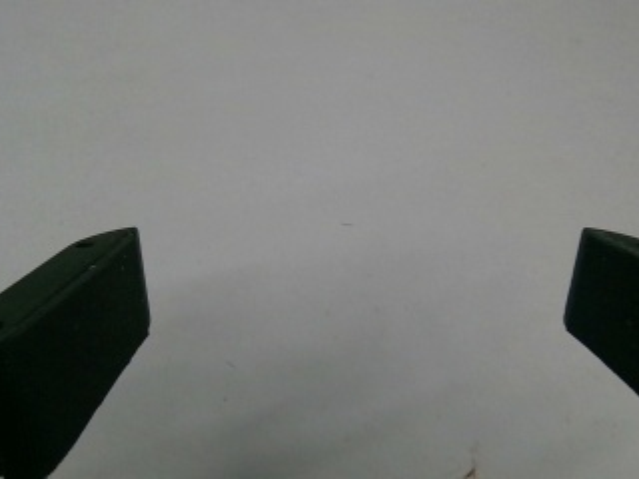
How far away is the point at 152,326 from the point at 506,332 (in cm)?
11.0

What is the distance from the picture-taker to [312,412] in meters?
0.118

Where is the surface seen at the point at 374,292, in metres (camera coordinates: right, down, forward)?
(0.018, 0.017, 0.142)

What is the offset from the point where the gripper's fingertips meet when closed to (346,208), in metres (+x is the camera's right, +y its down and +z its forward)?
(-0.002, -0.014, 0.049)

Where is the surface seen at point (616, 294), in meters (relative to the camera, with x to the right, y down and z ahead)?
(0.056, 0.010, 0.080)

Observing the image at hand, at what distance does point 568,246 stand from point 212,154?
14.1cm

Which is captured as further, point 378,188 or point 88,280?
point 378,188

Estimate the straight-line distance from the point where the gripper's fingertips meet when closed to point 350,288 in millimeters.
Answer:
33

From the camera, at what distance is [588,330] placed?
0.087 metres

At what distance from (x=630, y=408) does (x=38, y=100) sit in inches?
9.30

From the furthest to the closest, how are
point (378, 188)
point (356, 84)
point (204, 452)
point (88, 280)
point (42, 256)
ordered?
1. point (356, 84)
2. point (378, 188)
3. point (42, 256)
4. point (204, 452)
5. point (88, 280)

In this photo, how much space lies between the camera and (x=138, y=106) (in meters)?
0.179

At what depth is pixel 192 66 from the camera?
0.198m

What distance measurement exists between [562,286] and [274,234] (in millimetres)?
104

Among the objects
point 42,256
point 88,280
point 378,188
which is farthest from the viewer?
point 378,188

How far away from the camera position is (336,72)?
0.211 meters

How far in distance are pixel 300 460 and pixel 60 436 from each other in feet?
0.204

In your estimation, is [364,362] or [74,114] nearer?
[364,362]

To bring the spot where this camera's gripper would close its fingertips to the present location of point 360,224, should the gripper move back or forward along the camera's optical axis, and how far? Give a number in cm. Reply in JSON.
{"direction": "forward", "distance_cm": 4.6}

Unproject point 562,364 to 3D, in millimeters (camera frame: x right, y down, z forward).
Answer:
(77, 40, 135)

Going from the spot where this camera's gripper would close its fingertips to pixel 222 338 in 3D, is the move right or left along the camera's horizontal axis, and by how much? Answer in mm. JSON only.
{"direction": "left", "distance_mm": 40}

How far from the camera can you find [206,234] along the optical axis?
147mm

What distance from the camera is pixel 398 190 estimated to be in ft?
0.557

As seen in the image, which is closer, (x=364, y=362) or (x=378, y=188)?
(x=364, y=362)

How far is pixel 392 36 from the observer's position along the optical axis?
239mm

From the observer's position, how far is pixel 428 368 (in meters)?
0.129

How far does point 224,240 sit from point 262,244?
0.013 m
